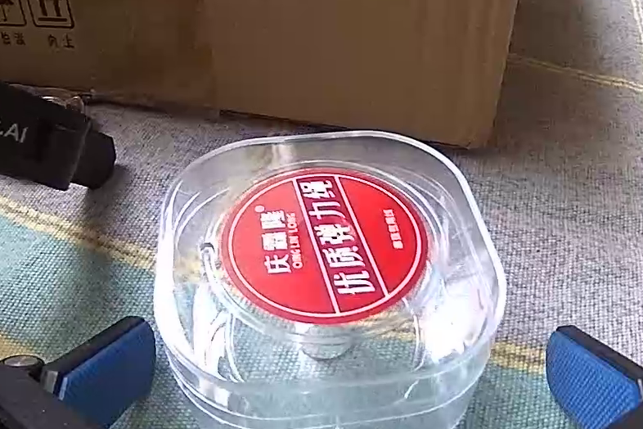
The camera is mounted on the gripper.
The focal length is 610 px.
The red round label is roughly 4 cm across.
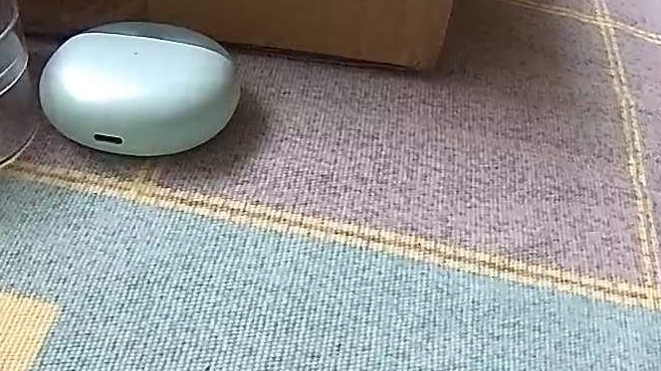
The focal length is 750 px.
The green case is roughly 6 cm across.
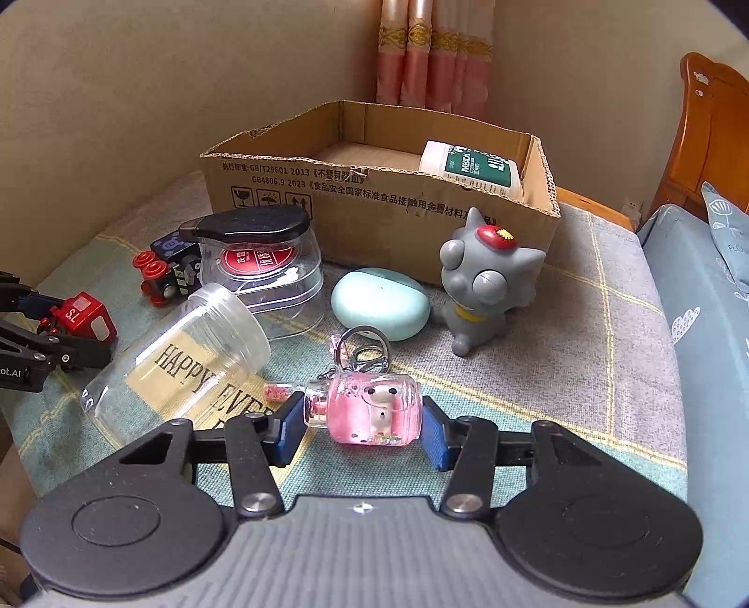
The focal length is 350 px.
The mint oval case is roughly 6 cm across.
